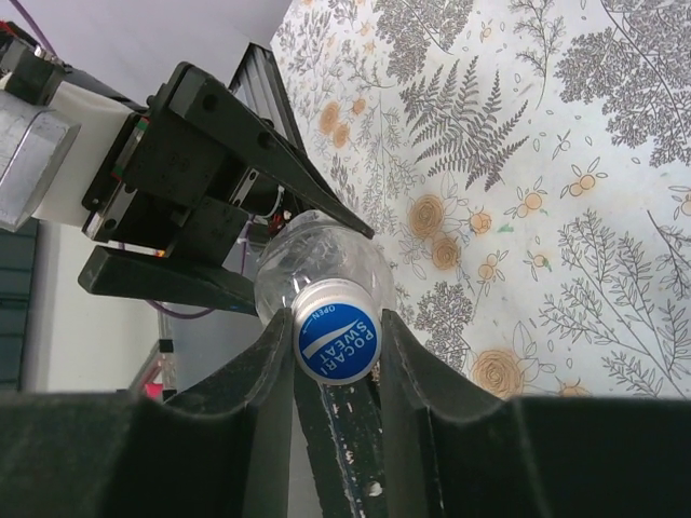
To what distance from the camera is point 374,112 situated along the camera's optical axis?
0.45m

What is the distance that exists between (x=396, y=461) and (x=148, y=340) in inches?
102.20

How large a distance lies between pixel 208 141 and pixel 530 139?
226 mm

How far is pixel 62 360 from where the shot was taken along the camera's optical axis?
213.1cm

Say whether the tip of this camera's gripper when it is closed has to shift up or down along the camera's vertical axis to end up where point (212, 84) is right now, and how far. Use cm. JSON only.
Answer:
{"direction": "up", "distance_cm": 9.5}

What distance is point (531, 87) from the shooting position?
1.018 feet

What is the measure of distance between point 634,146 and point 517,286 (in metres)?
0.11

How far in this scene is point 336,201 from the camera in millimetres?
230

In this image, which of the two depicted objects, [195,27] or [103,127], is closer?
[103,127]

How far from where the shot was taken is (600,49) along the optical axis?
10.85 inches

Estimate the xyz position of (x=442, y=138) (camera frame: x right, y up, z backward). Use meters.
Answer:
(0.084, 0.110, -0.371)

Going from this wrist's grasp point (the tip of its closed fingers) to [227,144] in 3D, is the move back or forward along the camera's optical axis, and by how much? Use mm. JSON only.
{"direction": "forward", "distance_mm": 46}

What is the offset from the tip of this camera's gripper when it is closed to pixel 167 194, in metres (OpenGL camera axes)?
(-0.086, 0.053, -0.057)

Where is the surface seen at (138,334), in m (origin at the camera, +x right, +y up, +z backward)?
(-1.170, -0.397, -2.383)

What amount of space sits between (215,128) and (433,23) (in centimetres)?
30.3

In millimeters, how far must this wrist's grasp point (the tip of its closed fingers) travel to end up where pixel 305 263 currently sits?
40

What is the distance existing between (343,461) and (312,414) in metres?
0.07

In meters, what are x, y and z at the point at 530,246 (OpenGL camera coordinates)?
(0.129, 0.012, -0.296)

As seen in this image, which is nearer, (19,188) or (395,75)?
(19,188)

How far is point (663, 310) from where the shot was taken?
0.23m

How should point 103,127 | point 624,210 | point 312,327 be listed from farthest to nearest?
point 624,210, point 103,127, point 312,327

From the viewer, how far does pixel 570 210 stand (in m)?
0.28

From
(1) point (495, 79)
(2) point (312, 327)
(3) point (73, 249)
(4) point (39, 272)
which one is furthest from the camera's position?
(3) point (73, 249)

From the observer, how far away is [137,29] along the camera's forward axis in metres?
0.65

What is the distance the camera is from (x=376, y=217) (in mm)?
425

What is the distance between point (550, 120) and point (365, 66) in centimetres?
24.5

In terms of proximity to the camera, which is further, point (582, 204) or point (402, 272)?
point (402, 272)
